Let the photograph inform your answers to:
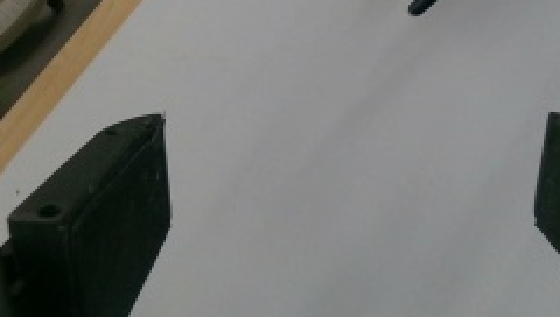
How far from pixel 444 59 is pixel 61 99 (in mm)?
312

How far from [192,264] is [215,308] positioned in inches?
1.22

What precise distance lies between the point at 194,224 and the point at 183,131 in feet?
0.231

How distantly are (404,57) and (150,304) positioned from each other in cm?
19.9

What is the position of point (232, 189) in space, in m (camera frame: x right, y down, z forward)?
(-0.027, 0.018, 0.300)

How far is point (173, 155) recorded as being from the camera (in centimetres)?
33.6

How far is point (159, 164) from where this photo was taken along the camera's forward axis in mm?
96

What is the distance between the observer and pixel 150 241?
0.094 meters

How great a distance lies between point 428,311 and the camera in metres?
0.220

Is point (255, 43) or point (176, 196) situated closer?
point (176, 196)

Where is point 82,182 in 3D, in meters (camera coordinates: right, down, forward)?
(-0.029, 0.003, 0.076)

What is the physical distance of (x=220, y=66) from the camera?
1.154 feet

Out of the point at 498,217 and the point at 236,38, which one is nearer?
the point at 498,217

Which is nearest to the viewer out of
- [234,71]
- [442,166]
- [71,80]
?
[442,166]

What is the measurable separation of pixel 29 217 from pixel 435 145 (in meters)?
0.215

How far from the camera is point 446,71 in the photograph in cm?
26.6

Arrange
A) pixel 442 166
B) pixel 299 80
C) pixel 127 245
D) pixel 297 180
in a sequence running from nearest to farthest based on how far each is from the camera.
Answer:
pixel 127 245 → pixel 442 166 → pixel 297 180 → pixel 299 80

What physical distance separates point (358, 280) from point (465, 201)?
0.203ft

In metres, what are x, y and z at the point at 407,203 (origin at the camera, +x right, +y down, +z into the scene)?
(0.062, 0.022, 0.245)

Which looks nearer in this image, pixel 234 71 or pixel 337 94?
pixel 337 94

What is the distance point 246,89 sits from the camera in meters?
0.330

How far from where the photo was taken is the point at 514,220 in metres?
0.218

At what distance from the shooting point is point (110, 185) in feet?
0.256
